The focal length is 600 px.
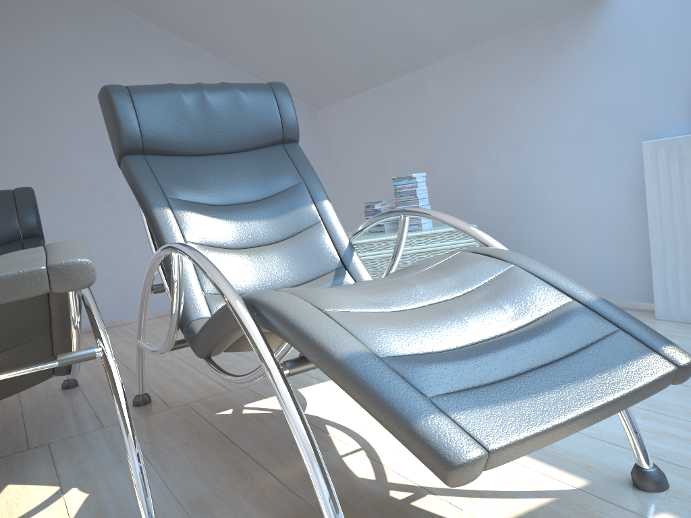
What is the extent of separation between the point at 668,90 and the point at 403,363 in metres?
2.25

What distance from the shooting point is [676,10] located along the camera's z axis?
2530mm

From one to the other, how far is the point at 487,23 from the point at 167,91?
74.8 inches

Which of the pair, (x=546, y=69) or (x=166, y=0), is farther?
(x=166, y=0)

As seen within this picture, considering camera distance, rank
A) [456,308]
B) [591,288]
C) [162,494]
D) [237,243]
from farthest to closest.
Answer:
1. [591,288]
2. [237,243]
3. [162,494]
4. [456,308]

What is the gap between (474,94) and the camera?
3.61 meters

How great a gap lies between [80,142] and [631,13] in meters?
3.56

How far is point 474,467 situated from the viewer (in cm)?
85

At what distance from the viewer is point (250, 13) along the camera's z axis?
12.9ft

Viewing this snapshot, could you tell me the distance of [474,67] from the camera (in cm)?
358

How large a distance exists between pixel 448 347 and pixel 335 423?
93 cm

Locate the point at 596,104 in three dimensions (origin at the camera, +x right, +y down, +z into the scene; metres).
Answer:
(1.23, -0.76, 2.92)

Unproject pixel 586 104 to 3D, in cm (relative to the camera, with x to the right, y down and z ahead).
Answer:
(119, -77, 297)

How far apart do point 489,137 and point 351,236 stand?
5.47 feet

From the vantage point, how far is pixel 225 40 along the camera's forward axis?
14.5 ft

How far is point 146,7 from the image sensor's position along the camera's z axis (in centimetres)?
428

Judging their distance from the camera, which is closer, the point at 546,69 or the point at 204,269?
the point at 204,269

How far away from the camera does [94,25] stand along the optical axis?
430 centimetres

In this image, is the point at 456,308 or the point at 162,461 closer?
the point at 456,308

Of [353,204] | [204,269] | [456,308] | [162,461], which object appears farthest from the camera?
[353,204]

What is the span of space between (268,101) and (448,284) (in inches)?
53.9

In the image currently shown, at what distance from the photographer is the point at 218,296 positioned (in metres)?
1.91

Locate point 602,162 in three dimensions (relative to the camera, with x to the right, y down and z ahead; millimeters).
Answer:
(1267, -473, 2944)
